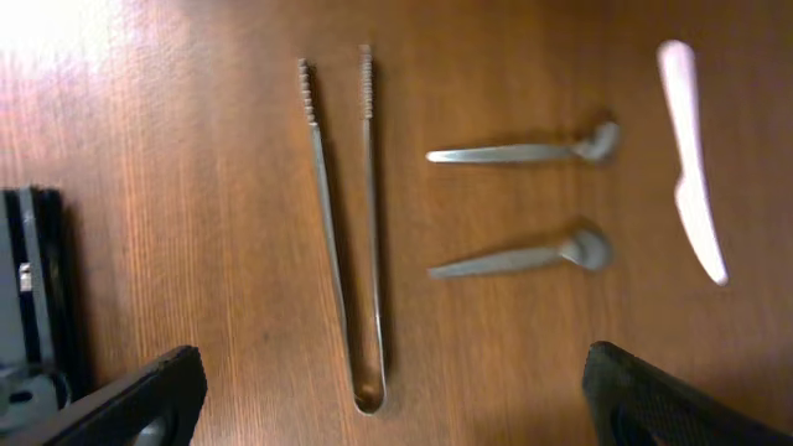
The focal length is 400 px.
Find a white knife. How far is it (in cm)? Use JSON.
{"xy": [675, 55], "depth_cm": 29.0}
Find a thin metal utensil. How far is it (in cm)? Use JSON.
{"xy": [592, 149], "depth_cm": 28.1}
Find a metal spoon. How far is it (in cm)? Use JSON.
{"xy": [585, 248], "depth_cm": 28.1}
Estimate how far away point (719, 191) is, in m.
0.297
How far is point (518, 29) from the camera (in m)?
0.276
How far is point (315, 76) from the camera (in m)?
0.256
